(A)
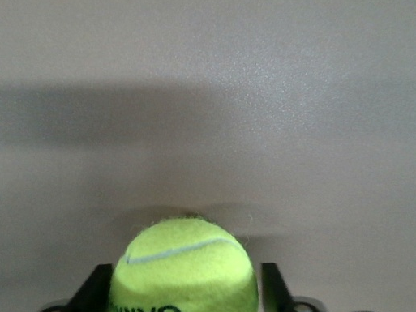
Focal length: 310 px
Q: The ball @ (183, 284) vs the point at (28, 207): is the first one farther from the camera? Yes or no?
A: no
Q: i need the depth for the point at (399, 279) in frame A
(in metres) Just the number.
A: 0.183
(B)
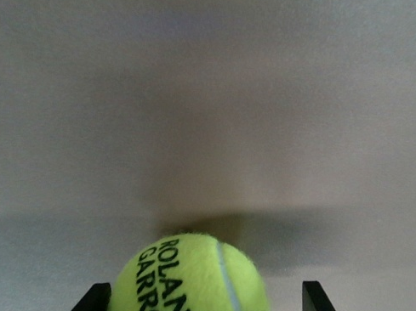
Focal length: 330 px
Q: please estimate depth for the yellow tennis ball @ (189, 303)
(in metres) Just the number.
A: 0.112
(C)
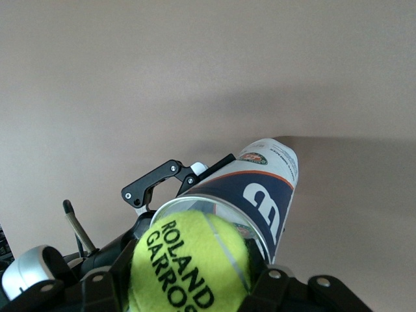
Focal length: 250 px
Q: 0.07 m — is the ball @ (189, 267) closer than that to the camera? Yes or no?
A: no
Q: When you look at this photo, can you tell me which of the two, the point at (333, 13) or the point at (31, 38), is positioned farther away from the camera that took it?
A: point at (31, 38)
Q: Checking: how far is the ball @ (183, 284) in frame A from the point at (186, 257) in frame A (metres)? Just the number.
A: 0.011
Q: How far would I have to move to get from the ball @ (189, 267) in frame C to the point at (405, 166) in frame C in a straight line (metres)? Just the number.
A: 0.259
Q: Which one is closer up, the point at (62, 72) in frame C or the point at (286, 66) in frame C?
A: point at (286, 66) in frame C
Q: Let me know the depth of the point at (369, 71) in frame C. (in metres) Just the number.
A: 0.247
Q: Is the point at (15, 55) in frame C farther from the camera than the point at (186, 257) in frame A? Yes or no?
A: yes
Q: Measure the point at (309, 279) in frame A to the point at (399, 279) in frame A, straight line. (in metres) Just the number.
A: 0.055
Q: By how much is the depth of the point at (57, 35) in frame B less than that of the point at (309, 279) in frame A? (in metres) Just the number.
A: 0.056
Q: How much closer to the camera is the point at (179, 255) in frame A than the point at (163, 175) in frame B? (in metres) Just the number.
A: 0.024
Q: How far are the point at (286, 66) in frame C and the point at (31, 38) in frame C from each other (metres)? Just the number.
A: 0.537
